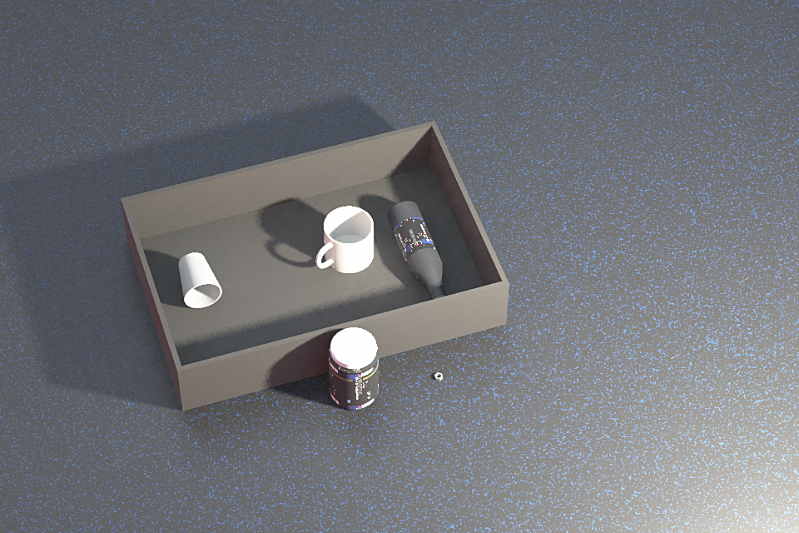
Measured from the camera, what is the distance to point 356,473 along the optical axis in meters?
3.662

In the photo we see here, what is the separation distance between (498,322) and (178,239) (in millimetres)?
617

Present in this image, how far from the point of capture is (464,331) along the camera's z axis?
383.2cm

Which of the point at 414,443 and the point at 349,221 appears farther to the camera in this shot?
the point at 349,221

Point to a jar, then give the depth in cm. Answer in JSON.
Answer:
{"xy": [354, 368], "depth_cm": 364.1}

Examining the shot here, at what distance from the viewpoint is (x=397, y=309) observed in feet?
12.221

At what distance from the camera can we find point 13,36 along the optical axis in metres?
4.278

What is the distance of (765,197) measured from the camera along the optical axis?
403.9 centimetres

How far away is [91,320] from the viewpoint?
3.854 metres

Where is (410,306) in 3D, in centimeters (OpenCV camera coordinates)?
(2.0, 6.9, 372.9)

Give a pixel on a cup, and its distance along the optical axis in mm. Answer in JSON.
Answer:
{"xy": [198, 281], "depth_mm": 3819}

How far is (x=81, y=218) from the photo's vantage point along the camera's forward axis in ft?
13.111

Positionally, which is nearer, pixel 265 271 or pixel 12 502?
pixel 12 502

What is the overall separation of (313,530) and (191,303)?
0.515 meters

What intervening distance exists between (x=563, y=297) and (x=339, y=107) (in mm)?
620

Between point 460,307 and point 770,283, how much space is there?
1.934 feet

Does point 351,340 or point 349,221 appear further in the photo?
point 349,221

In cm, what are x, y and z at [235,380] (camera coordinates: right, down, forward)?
(-28.3, 19.7, 371.6)

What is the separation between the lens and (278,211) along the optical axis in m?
4.007
